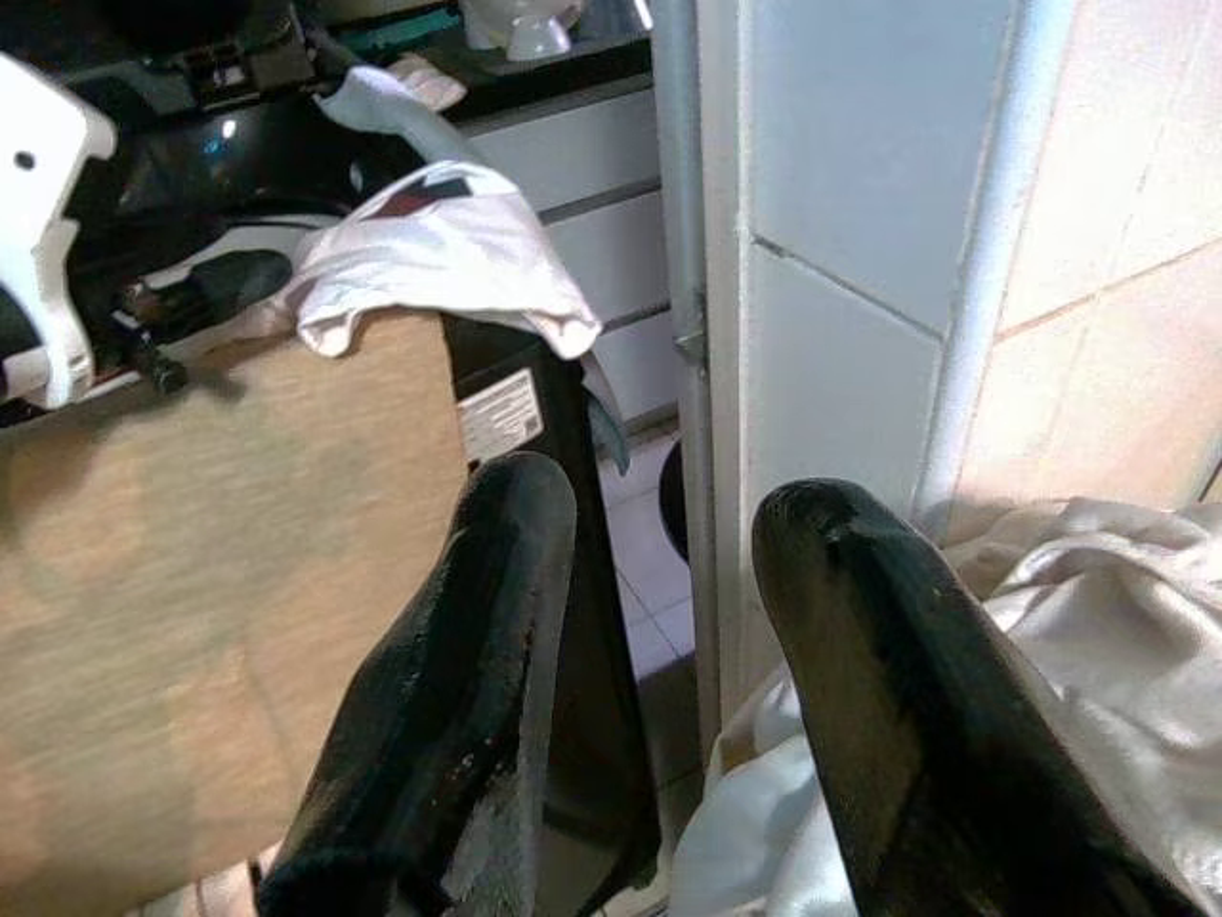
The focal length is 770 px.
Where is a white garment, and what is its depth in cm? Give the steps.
Position in the image: (468, 253)
Opposite edges: (295, 258), (558, 261)
Apparent size = sqrt((558 - 295)^2 + (261 - 258)^2) = 263 px
True size: about 13.3 cm
Distance = focal length * true size / apparent size = 770 * 13.3 / 263 = 38.9 cm
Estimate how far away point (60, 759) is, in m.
0.39
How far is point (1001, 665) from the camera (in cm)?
6.3
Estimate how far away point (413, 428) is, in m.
0.40
